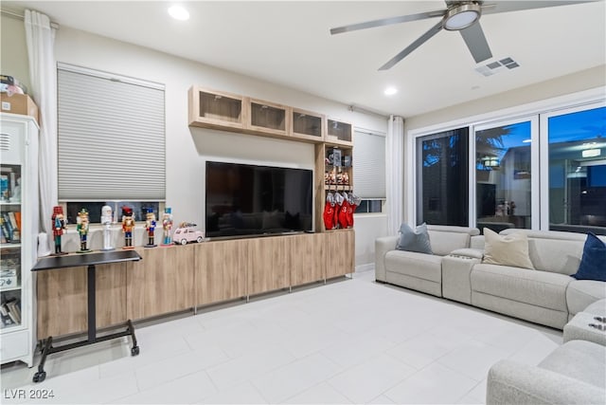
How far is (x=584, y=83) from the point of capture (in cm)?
376

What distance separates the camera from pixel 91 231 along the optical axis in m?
2.90

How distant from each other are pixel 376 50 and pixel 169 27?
6.89 feet

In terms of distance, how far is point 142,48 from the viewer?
3.18m

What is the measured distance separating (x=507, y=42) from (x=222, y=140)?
3.28 m

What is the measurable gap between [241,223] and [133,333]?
5.12 ft

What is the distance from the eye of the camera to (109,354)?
2.44m

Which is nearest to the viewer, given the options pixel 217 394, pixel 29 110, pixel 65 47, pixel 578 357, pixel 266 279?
pixel 578 357

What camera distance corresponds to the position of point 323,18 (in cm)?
267

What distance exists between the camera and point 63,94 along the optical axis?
2.79 metres

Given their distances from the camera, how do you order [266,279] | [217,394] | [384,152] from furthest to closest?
[384,152] > [266,279] > [217,394]

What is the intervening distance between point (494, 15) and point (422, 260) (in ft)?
9.04

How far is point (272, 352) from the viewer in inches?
96.4

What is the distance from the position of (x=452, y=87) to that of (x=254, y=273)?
3803 mm

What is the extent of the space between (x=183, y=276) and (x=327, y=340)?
5.25 feet

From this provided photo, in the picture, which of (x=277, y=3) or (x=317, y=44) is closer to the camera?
(x=277, y=3)

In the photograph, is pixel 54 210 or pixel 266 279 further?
pixel 266 279

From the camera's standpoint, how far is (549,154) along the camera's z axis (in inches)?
164

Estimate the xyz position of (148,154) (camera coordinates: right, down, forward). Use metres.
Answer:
(-1.66, -0.52, 3.20)

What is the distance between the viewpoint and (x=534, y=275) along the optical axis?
3.04m

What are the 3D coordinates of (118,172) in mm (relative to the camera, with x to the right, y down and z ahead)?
(-1867, -307, 3027)

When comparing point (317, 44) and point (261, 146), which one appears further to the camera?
point (261, 146)

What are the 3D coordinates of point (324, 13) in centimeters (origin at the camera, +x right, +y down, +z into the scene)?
(19, -164, 260)
